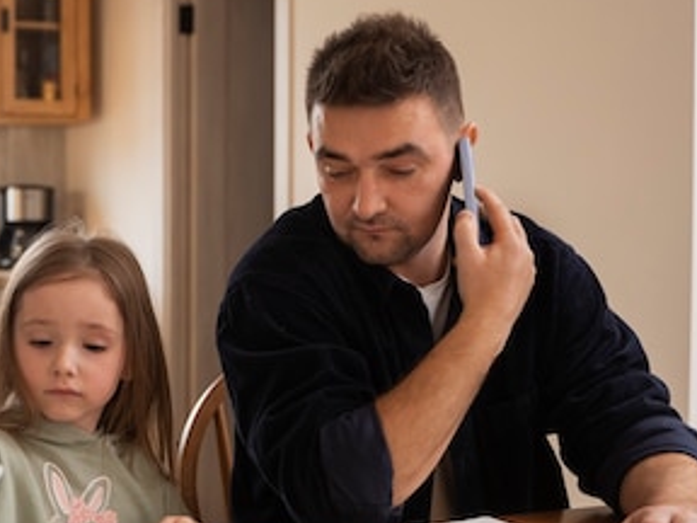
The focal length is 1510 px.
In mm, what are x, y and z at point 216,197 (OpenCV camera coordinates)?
(-418, -203, 4761)

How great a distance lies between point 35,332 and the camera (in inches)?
66.0

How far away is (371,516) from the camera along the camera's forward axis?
5.22 ft

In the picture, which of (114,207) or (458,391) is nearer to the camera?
(458,391)

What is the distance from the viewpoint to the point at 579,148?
300cm

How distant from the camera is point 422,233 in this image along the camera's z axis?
70.5 inches

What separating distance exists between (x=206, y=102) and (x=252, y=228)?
43 centimetres

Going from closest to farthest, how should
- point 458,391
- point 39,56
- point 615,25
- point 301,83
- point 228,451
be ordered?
point 458,391
point 228,451
point 615,25
point 301,83
point 39,56

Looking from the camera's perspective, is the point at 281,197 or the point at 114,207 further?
the point at 114,207

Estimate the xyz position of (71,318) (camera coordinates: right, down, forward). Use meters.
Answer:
(-0.31, 0.06, 1.67)

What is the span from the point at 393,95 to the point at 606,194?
1295mm

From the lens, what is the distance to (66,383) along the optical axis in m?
1.65

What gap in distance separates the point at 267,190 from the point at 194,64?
1.57ft

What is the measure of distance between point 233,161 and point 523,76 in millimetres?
1801

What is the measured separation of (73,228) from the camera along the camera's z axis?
5.99 feet

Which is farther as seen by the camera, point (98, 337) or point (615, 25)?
point (615, 25)

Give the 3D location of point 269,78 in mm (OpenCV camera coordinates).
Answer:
(-257, -595, 4928)

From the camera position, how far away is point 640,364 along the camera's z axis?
6.13 feet

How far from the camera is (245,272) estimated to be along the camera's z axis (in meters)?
1.79

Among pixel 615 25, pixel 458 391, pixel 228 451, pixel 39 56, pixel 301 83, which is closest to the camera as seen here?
pixel 458 391

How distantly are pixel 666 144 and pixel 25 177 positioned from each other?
10.2ft

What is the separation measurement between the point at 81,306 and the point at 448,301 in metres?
0.47

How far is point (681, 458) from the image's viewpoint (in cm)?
167
